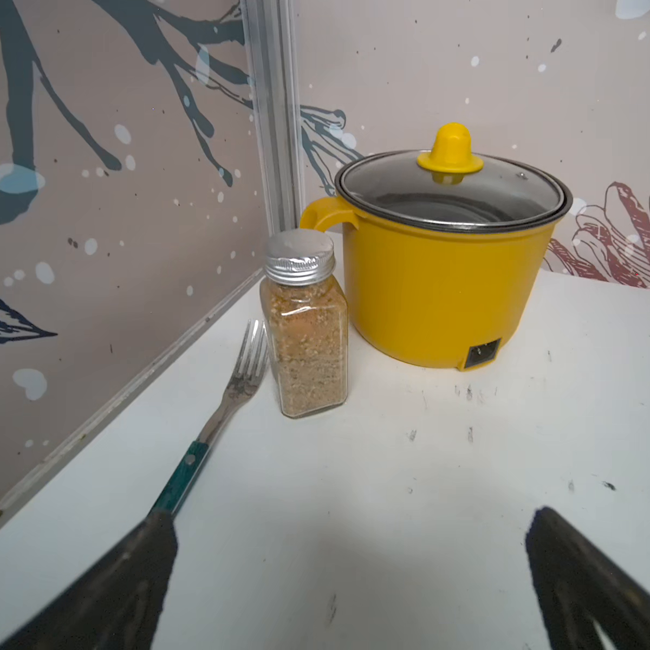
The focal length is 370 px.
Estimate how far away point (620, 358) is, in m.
0.312
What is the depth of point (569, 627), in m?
0.080
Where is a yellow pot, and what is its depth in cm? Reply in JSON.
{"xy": [440, 283], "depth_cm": 24.3}
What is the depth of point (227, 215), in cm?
43.3
